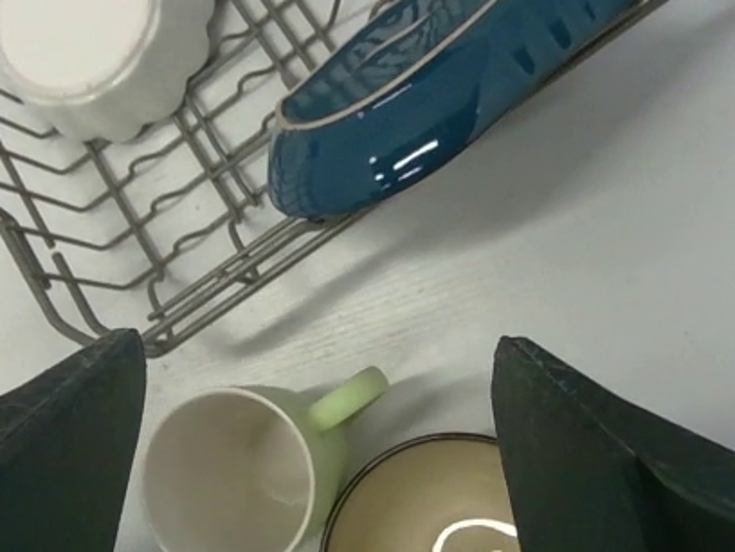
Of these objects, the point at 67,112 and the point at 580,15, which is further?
the point at 67,112

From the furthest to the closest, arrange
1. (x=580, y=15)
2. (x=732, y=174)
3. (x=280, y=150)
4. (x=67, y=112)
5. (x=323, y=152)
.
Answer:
(x=67, y=112) > (x=732, y=174) > (x=280, y=150) > (x=323, y=152) > (x=580, y=15)

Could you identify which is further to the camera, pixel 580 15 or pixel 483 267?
pixel 483 267

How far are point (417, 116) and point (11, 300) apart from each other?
1.012 ft

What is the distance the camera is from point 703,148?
401 millimetres

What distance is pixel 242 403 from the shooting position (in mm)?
359

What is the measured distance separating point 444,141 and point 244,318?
0.18 m

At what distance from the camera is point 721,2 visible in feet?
1.33

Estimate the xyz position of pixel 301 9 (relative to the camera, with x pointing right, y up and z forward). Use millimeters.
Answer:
(-39, 155, 450)

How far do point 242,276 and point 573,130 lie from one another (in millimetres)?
192

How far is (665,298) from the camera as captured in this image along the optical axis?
15.66 inches

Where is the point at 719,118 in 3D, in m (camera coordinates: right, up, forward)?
(0.178, 0.080, 0.400)

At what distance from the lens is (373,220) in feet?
1.43

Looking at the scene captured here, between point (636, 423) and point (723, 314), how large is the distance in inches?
12.73

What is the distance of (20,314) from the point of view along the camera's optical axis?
1.579ft

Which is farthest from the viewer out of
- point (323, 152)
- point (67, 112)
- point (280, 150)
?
point (67, 112)

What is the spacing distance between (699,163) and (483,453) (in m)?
0.18

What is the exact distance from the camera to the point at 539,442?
0.12m

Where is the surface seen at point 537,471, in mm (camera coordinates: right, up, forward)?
(25, -29, 118)

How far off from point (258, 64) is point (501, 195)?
6.45 inches

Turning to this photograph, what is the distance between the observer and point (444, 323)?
0.42 meters

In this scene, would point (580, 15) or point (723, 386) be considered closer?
point (580, 15)

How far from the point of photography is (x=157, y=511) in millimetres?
342
